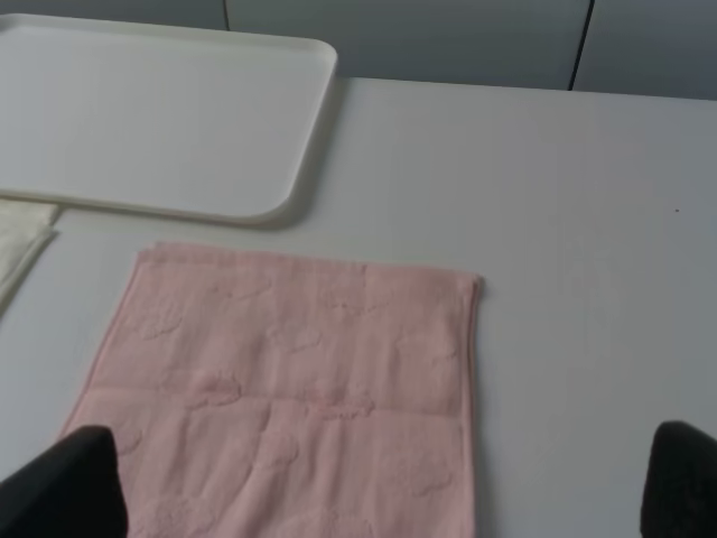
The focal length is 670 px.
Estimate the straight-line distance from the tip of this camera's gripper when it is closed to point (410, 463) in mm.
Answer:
276

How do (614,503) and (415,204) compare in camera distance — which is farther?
(415,204)

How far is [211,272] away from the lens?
0.49 metres

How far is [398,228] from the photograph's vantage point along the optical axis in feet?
1.70

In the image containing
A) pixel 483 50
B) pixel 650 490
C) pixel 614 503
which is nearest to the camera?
pixel 650 490

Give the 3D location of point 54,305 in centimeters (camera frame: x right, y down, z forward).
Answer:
(-20.8, 2.1, 46.7)

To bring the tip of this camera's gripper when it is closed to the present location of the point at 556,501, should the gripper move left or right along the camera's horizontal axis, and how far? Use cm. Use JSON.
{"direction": "right", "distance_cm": 10.4}

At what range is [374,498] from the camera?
0.37 m

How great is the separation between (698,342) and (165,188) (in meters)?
0.41

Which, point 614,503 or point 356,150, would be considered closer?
point 614,503

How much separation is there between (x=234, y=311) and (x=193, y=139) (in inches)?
7.96

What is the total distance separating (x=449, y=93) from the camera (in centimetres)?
63.9

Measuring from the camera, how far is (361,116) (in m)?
0.61

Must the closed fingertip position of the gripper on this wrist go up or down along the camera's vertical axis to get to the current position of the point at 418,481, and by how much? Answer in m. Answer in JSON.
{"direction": "down", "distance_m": 0.084}

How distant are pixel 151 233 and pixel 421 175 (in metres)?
0.22

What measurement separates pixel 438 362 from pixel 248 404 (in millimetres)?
121

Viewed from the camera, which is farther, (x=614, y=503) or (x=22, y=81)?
(x=22, y=81)

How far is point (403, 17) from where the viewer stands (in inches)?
28.67

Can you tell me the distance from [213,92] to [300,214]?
0.19 meters

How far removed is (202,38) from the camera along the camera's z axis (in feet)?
2.29

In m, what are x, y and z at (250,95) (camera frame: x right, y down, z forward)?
(-0.100, -0.167, 0.636)

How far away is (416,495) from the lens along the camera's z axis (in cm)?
37.1

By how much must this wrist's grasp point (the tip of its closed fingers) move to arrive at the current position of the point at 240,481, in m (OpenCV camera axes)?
(-0.070, 0.084, 0.257)

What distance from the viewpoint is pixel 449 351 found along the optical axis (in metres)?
0.43

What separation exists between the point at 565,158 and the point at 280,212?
0.803 feet

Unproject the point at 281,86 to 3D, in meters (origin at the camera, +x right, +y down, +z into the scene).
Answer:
(-0.072, -0.178, 0.646)

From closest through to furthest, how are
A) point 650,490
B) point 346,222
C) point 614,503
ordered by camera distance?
point 650,490 < point 614,503 < point 346,222
